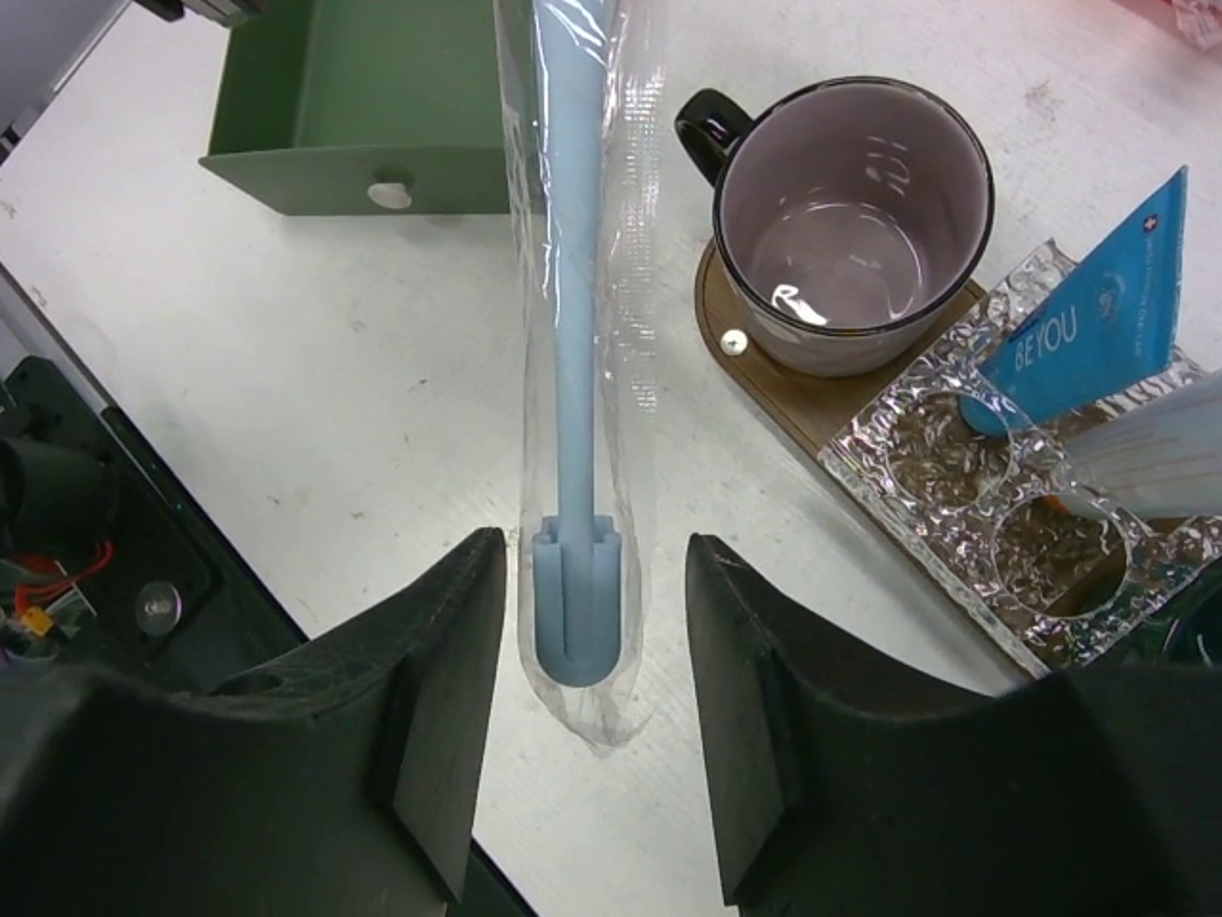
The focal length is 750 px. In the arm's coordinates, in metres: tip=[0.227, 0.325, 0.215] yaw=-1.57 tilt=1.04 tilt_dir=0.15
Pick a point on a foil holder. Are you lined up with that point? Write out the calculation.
Foil holder: pixel (1066, 591)
Going straight down, the gripper lands at: (592, 550)
Offset right in the image ≈ 0.118 m
Offset up in the image ≈ -0.010 m
Image right, in the arm's axes = (cos(yaw), sin(yaw)) = (cos(-1.57), sin(-1.57)) = (0.001, -1.000)
Image up, in the arm's axes = (-sin(yaw), cos(yaw)) = (1.000, 0.001)
Move = offset right × image right + offset up × image up = 0.118 × (0.001, -1.000) + (-0.010) × (1.000, 0.001) = (-0.010, -0.118) m
New position = tip + move = (0.227, 0.325) + (-0.010, -0.118) = (0.217, 0.207) m
Distance to move = √((-0.010)² + (-0.118)²) = 0.118 m
Lined up (within 0.02 m)? 0.118 ≥ 0.02, so no
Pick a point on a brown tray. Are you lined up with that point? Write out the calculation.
Brown tray: pixel (812, 409)
Going straight down, the gripper lands at: (592, 550)
Offset right in the image ≈ 0.048 m
Offset up in the image ≈ 0.065 m
Image right, in the arm's axes = (cos(yaw), sin(yaw)) = (cos(-1.57), sin(-1.57)) = (0.001, -1.000)
Image up, in the arm's axes = (-sin(yaw), cos(yaw)) = (1.000, 0.001)
Move = offset right × image right + offset up × image up = 0.048 × (0.001, -1.000) + 0.065 × (1.000, 0.001) = (0.065, -0.048) m
New position = tip + move = (0.227, 0.325) + (0.065, -0.048) = (0.292, 0.277) m
Distance to move = √(0.065² + (-0.048)²) = 0.081 m
Lined up (within 0.02 m)? 0.081 ≥ 0.02, so no
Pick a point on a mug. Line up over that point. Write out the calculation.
Mug: pixel (854, 199)
Going straight down, the gripper lands at: (592, 550)
Offset right in the image ≈ 0.069 m
Offset up in the image ≈ 0.150 m
Image right, in the arm's axes = (cos(yaw), sin(yaw)) = (cos(-1.57), sin(-1.57)) = (0.001, -1.000)
Image up, in the arm's axes = (-sin(yaw), cos(yaw)) = (1.000, 0.001)
Move = offset right × image right + offset up × image up = 0.069 × (0.001, -1.000) + 0.150 × (1.000, 0.001) = (0.150, -0.069) m
New position = tip + move = (0.227, 0.325) + (0.150, -0.069) = (0.377, 0.256) m
Distance to move = √(0.150² + (-0.069)²) = 0.165 m
Lined up before the move (within 0.02 m)? 0.165 ≥ 0.02, so no
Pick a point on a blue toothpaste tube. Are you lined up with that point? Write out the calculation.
Blue toothpaste tube: pixel (1100, 335)
Going straight down, the gripper lands at: (592, 550)
Offset right in the image ≈ 0.115 m
Offset up in the image ≈ 0.054 m
Image right, in the arm's axes = (cos(yaw), sin(yaw)) = (cos(-1.57), sin(-1.57)) = (0.001, -1.000)
Image up, in the arm's axes = (-sin(yaw), cos(yaw)) = (1.000, 0.001)
Move = offset right × image right + offset up × image up = 0.115 × (0.001, -1.000) + 0.054 × (1.000, 0.001) = (0.054, -0.115) m
New position = tip + move = (0.227, 0.325) + (0.054, -0.115) = (0.281, 0.210) m
Distance to move = √(0.054² + (-0.115)²) = 0.127 m
Lined up (within 0.02 m)? 0.127 ≥ 0.02, so no
